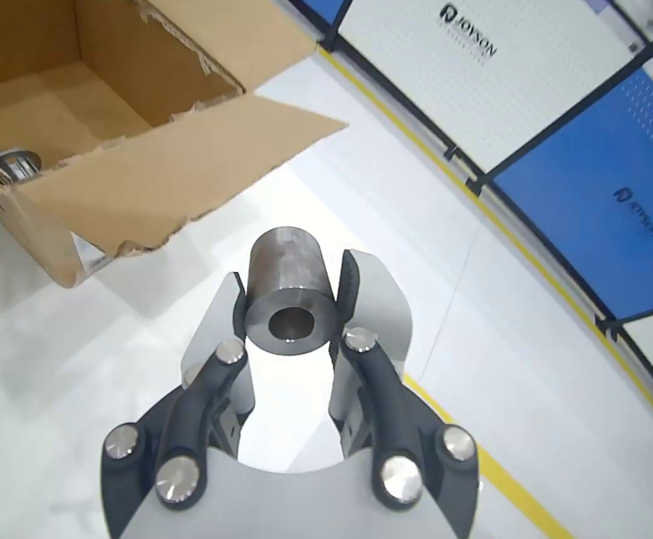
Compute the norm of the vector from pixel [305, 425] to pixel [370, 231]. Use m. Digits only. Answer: 1.19
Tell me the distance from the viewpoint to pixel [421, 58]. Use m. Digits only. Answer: 1.92
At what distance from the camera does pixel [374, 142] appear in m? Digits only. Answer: 1.85
